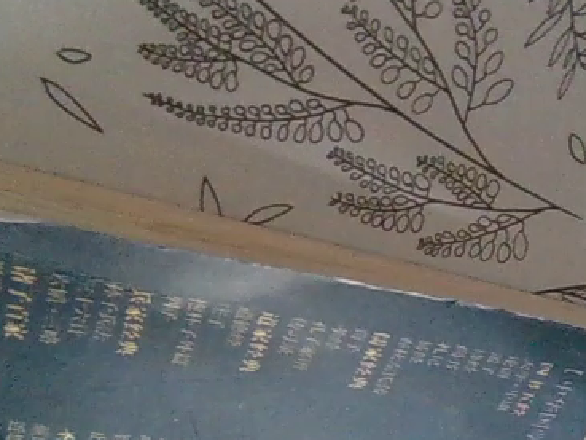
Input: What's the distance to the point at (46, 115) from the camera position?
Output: About 8.2 cm.
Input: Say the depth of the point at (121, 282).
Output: Looks like 8.1 cm.
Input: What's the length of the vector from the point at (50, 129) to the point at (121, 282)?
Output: It's about 2.2 cm.
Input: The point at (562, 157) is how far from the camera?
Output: It's about 9.6 cm away.
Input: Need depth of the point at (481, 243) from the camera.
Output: Close to 9.9 cm.
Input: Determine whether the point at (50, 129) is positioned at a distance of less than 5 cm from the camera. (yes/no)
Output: no
